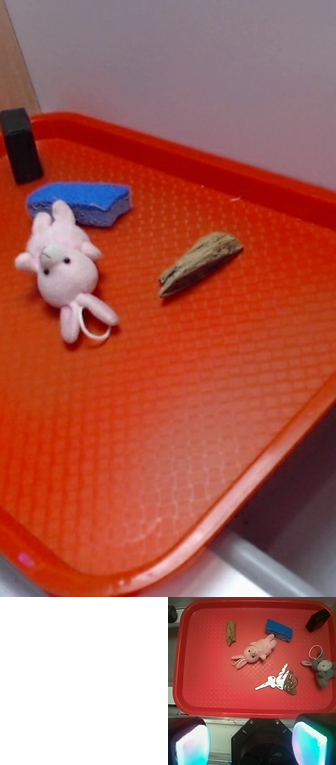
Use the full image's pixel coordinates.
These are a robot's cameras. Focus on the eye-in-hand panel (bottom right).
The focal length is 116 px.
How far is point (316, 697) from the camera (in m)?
0.27
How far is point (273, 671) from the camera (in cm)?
28.1
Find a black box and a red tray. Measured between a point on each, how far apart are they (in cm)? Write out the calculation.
Black box: pixel (317, 620), depth ≈ 24.6 cm
Red tray: pixel (194, 701), depth ≈ 28.1 cm
Offset across the image ≈ 34.6 cm
Depth offset = 28.1 - 24.6 = 3.5 cm
Total distance = sqrt(offset across the image^2 + depth offset^2) = sqrt(34.6^2 + 3.5^2) = 34.8 cm
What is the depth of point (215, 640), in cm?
29.4
